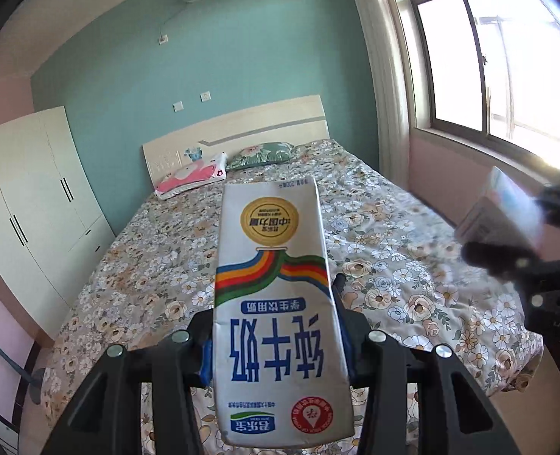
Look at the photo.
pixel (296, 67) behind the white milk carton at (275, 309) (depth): 1.69 m
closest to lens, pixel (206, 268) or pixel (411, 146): pixel (206, 268)
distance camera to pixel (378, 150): 2.24 m
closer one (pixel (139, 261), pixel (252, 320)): pixel (252, 320)
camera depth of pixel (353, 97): 1.95 m
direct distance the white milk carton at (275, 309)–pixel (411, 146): 2.12 m
